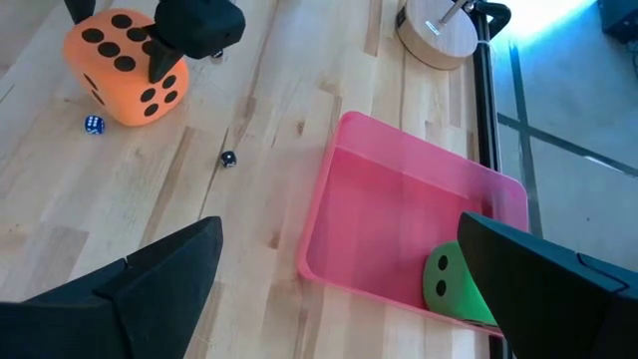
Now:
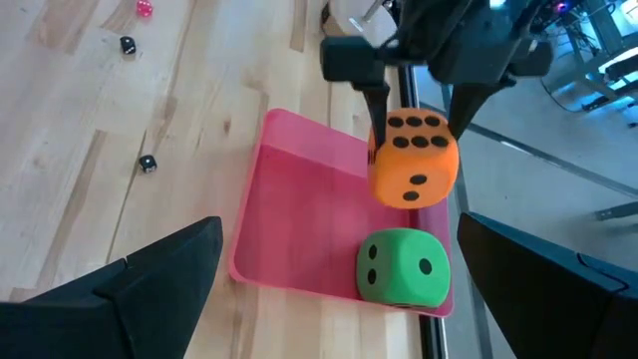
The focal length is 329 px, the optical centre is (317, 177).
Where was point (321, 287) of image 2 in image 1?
[386, 293]
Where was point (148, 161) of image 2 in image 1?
[229, 156]
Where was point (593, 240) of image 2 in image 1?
out of view
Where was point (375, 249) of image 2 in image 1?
[446, 261]
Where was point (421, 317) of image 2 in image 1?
[491, 338]
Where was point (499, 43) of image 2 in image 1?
moved
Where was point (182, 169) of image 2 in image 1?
[259, 165]
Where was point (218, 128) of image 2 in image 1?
[292, 128]
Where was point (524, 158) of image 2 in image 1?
[613, 176]
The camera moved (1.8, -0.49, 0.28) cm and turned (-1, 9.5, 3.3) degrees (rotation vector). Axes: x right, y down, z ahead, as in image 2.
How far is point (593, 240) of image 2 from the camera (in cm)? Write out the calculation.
In image 1: out of view, so can't triangulate
Estimated depth ≈ 223.7 cm
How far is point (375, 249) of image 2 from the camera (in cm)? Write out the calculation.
In image 1: (446, 261)
Lens distortion: small
Corrected for the turn = (446, 261) rotated by (1, -9.5, -3.3) degrees = (390, 245)
Shift in x = 390 − 375 = 15 px
Pixels from centre = 390 − 317 = 73 px
Depth = (focal length × move right − pixels from centre × move ahead) ÷ shift = (329 × 1.8 − 73 × 0.28) ÷ 15 = (592.2 − 20.44) ÷ 15 = 571.76 ÷ 15 = 38.1 cm
